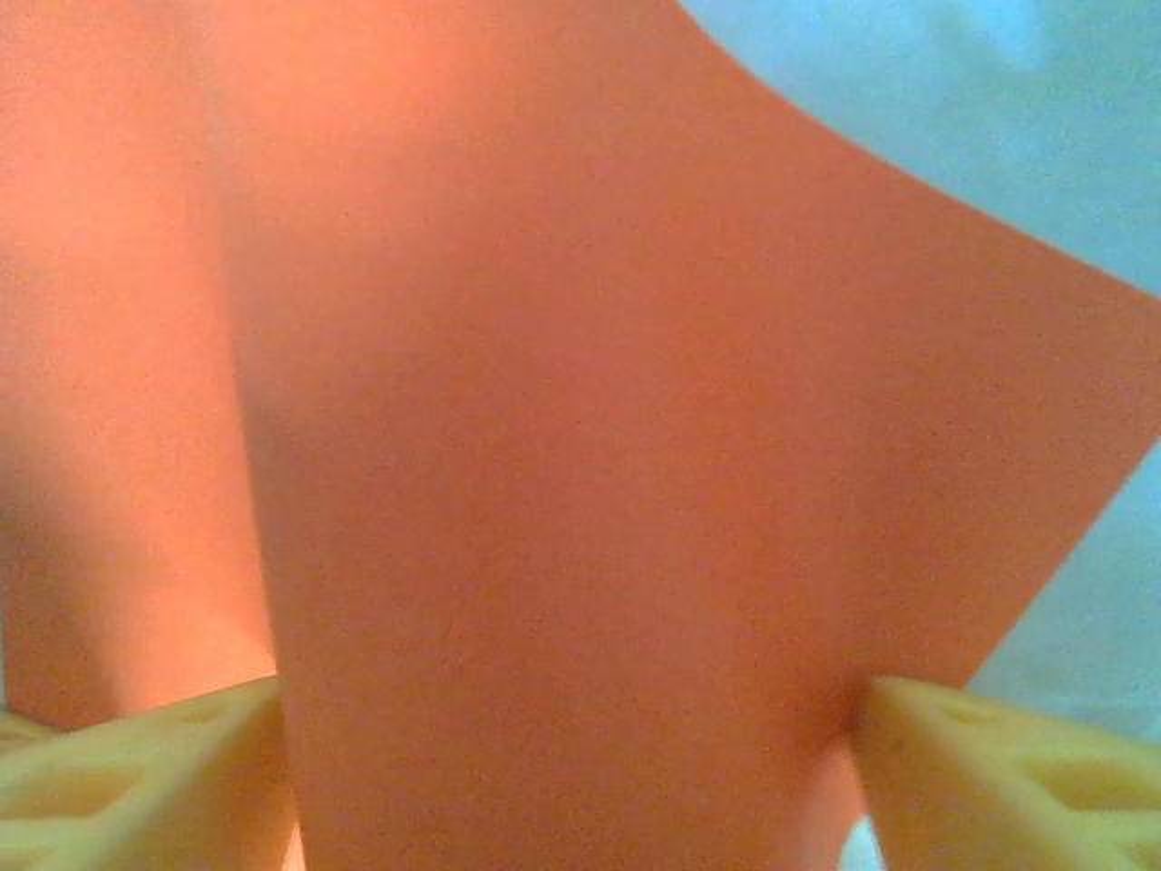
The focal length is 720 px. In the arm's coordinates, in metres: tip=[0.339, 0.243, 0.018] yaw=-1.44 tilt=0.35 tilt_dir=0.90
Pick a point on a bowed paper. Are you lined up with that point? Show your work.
Bowed paper: at (599, 418)
Where the gripper would land: (592, 696)
Gap right in the picture ≈ 0.000 m
Gap up in the picture ≈ 0.038 m
Picture right, in the arm's axes = (cos(yaw), sin(yaw)) = (cos(-1.44), sin(-1.44)) = (0.130, -0.991)
Picture up, in the arm's axes = (-sin(yaw), cos(yaw)) = (0.991, 0.130)
Move = gap right · picture right + gap up · picture up = 0.000 · (0.130, -0.991) + 0.038 · (0.991, 0.130) = (0.038, 0.005) m
Goal = tip + move = (0.339, 0.243) + (0.038, 0.005) = (0.377, 0.248) m
Distance to move = √(0.038² + 0.005²) = 0.038 m
Lined up (within 0.02 m)? 0.038 ≥ 0.02, so no
